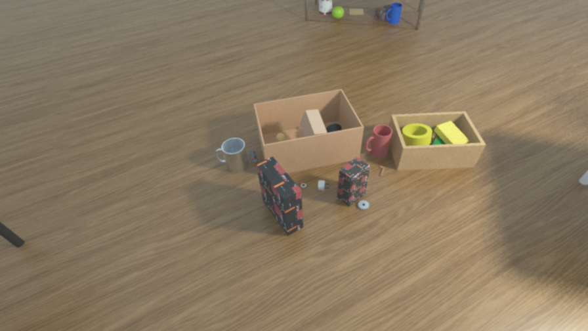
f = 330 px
What's the camera's distance to pixel (393, 125) (feet)?
4.3 ft
How far is the sponge near (450, 134) from me, looking through this camera (feet)?
4.2 ft
what is distance between the mug near (234, 159) and pixel (400, 139)
[feet]
2.1 ft
Depth reading at the mug near (234, 159) (feet)?
4.1 ft
Could you estimate how far the box near (281, 195) is from the camera (feet)?
3.2 ft
Compare the depth of pixel (153, 20) and pixel (400, 139); which is closer to the camera?
pixel (400, 139)
Tell me how far into the scene pixel (231, 330) sits, measured from the camera. [feet]
3.0 ft
Next, the distance between the box near (281, 195) and the sponge near (450, 134). [feet]
2.4 ft
